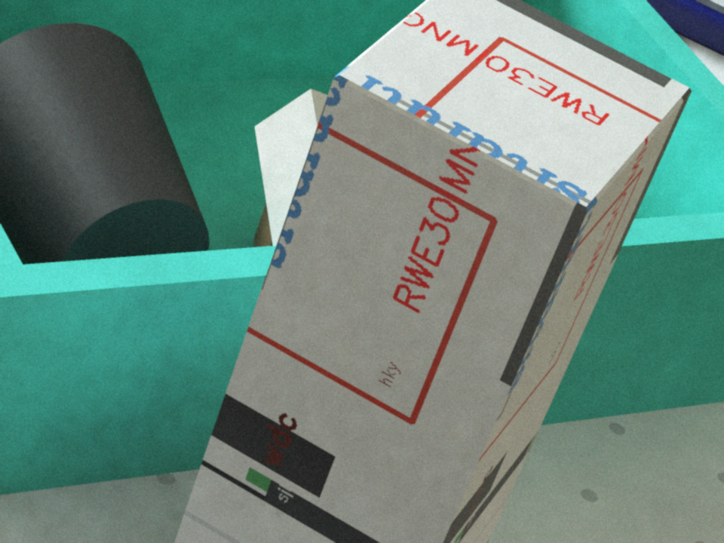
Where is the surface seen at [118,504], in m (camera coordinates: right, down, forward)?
(-0.070, 0.067, 0.678)

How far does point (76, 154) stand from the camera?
0.70 m

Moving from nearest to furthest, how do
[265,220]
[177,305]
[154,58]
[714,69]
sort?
[177,305], [265,220], [154,58], [714,69]

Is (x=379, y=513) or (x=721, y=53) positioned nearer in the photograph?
(x=379, y=513)

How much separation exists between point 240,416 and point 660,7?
477 mm

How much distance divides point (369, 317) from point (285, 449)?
1.89 inches

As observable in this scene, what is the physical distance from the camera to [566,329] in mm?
571

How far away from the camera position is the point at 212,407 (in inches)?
26.92

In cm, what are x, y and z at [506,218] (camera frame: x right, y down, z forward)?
(3.1, -1.2, 51.5)

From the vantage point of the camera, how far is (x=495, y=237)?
1.700 ft

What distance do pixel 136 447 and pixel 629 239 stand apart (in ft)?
0.54

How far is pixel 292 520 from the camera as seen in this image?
0.58 m

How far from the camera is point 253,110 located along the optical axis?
2.806 ft

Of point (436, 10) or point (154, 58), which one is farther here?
point (154, 58)

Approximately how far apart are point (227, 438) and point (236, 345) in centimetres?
9.4

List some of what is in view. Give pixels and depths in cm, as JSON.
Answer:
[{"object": "cup", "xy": [87, 152], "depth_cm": 69.9}]

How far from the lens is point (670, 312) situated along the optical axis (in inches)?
29.75

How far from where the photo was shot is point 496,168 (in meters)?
0.51
